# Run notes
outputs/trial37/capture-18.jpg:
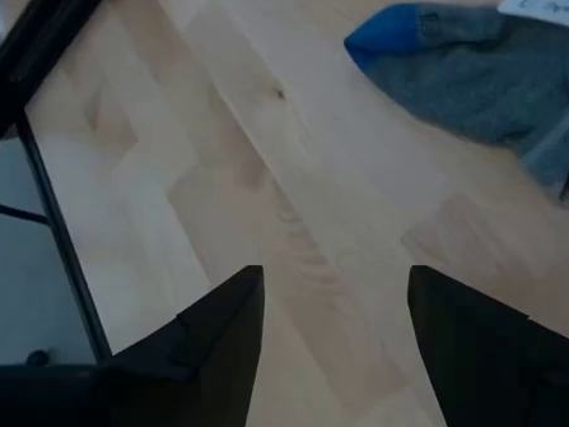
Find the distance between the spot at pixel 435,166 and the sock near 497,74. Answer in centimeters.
roughly 5.7 centimeters
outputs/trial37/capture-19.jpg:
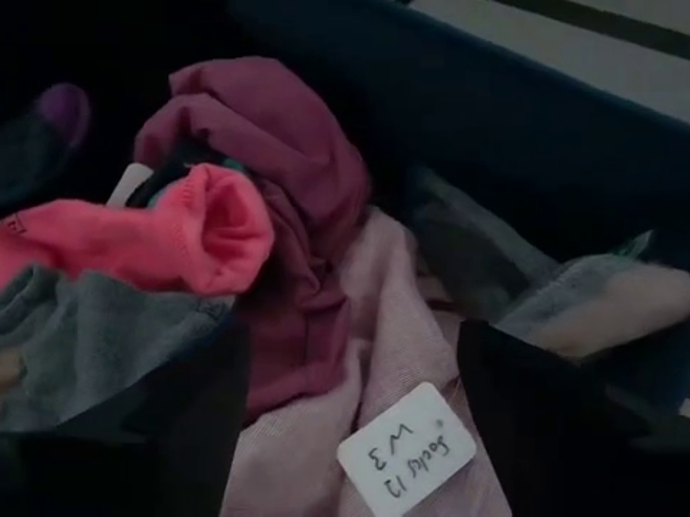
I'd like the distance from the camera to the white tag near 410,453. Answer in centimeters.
roughly 18.2 centimeters
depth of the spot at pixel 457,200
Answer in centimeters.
roughly 24.8 centimeters
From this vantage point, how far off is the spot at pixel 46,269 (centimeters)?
roughly 19.6 centimeters
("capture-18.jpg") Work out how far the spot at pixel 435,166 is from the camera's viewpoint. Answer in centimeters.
roughly 23.3 centimeters
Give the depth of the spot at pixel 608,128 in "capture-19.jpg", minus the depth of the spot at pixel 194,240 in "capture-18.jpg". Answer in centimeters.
-12.7 centimeters
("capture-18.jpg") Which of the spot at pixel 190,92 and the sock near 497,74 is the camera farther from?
the spot at pixel 190,92
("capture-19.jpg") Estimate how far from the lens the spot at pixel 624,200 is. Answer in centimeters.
roughly 21.5 centimeters
